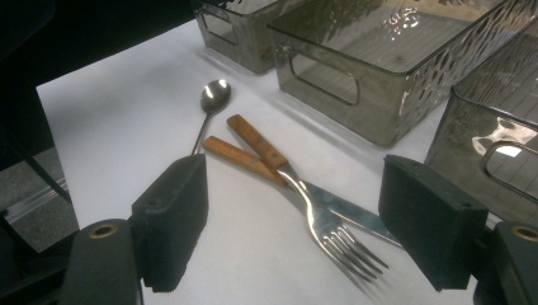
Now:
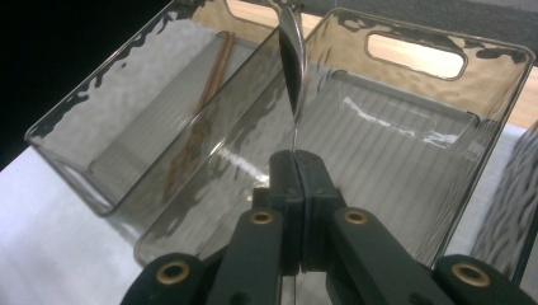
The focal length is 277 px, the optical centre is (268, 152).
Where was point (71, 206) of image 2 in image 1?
[190, 60]
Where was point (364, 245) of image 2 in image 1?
on the gripper
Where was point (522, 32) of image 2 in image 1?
out of view
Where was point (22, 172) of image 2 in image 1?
[154, 44]
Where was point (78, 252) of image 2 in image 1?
[192, 79]
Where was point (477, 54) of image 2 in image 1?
out of view
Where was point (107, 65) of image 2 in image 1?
out of view
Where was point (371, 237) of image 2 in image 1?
on the gripper
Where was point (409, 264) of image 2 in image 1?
on the gripper
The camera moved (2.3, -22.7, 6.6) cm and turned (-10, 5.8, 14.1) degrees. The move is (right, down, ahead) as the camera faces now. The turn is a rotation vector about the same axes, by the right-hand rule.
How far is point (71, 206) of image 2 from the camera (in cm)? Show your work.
Same point in image 1: (190, 60)
Lens distortion: small
With the camera's turn undone = (190, 60) rotated by (10, -5.8, -14.1) degrees = (123, 27)
Parallax in y = 27 - 206 = -179 px
Pixels from centre = 27 - 152 = -125 px
Depth = (focal length * move down - pixels from centre * move ahead) / parallax = (277 * (-22.7) - (-125) * 6.6) / (-179) = (-6287.9 - (-825)) / (-179) = -5462.9 / (-179) = 30.5 cm
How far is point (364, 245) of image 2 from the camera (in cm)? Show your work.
Same point in image 1: it moves with the camera, so can't triangulate
Depth ~ 6.0 cm
